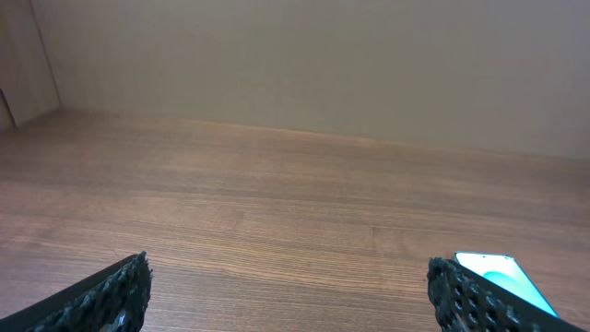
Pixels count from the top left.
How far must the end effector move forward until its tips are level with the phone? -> 0.176 m
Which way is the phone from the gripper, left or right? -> right
